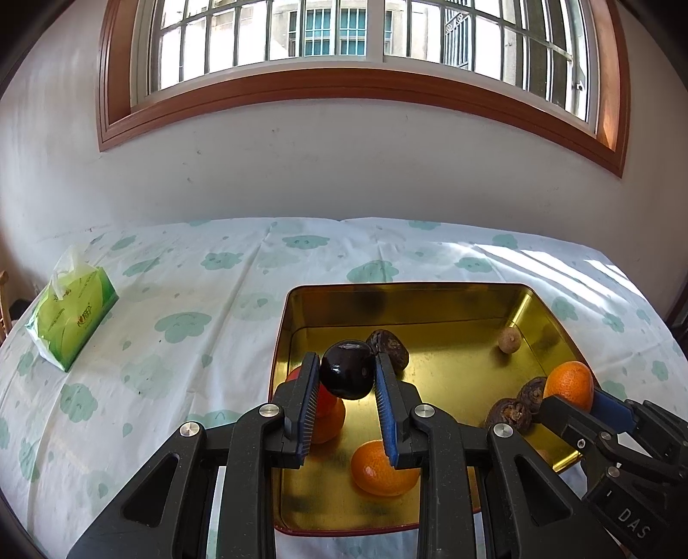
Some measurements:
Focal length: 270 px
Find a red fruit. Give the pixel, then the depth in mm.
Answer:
(326, 402), 135 mm
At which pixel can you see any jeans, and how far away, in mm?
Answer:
I can't spot any jeans.
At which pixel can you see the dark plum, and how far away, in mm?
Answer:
(349, 368), 108 mm
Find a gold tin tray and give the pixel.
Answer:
(404, 287)
